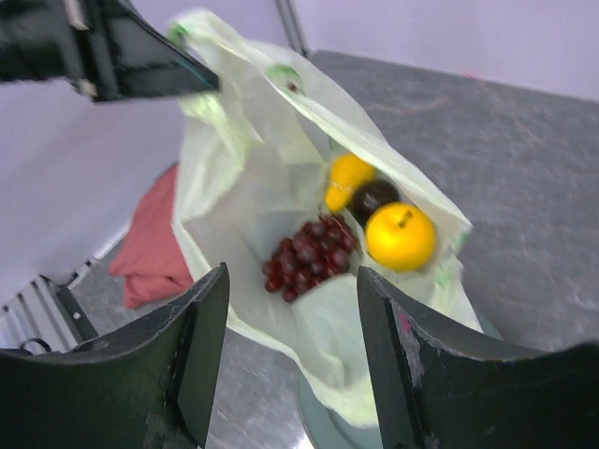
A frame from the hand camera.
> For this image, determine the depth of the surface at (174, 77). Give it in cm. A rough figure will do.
Roughly 29cm.
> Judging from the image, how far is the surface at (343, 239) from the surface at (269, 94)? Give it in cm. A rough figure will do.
Roughly 19cm.
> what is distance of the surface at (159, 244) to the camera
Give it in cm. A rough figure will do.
Roughly 55cm.
